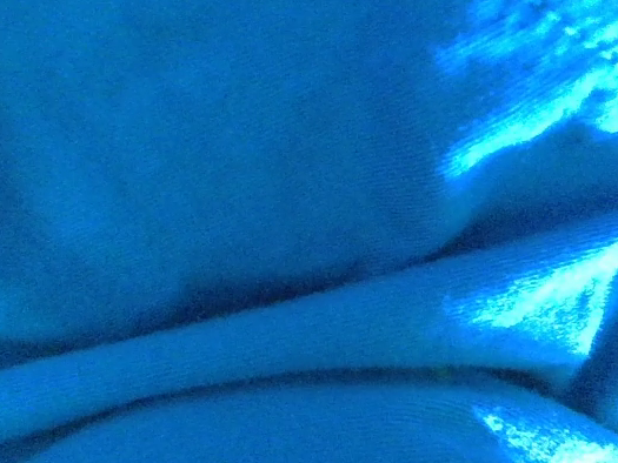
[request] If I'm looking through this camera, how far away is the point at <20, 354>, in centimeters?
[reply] Roughly 8.3 cm.
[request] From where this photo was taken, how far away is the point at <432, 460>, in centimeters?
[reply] Roughly 6.5 cm.
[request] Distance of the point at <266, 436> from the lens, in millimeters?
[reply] Roughly 71 mm.
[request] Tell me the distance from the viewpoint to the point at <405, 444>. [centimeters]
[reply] Roughly 6.9 cm.
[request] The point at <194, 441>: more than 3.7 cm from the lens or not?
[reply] Yes.
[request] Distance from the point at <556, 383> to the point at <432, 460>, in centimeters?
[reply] Roughly 4.4 cm.
